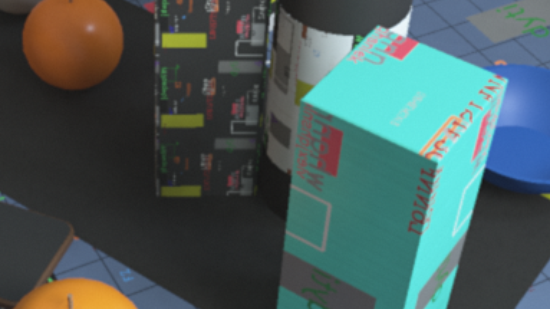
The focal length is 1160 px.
Q: How much further from the camera does the box at (213, 10) appear to be than the spot at (408, 190) (centimeters)?
A: 12.4 cm
Q: How much further from the camera does the spot at (471, 247) appear to be than the spot at (435, 66) (centimeters)?
A: 17.5 cm
Q: How much further from the camera does the spot at (188, 68) appear to be than the spot at (328, 269) (centimeters)?
A: 8.8 cm
Q: Range to the spot at (437, 273) (centimeters)?
A: 59.7 cm
Q: I'd like to know the distance between the spot at (437, 273) and the box at (213, 10). I need it in centimeters.
A: 18.9 cm
Q: Distance of the spot at (496, 193) from the lens (centimeters)?
A: 76.2 cm
Q: Distance between the spot at (496, 193) and the spot at (471, 247) please
I need it in centimeters.
A: 5.5 cm
